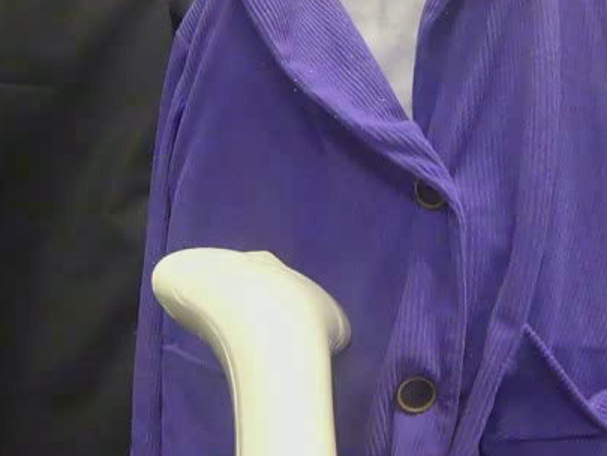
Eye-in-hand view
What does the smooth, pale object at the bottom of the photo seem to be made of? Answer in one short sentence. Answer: It seems to be made of plastic.
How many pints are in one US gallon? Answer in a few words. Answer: Eight pints
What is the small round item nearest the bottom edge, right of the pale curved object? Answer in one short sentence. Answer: It is a button.
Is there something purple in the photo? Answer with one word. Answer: Yes
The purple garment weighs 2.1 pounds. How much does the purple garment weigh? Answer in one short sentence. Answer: The purple garment weighs 2.1 pounds.
Who is nearer to the camera, the spot at column 276, row 449 or pixel column 50, row 261? Answer: the spot at column 276, row 449
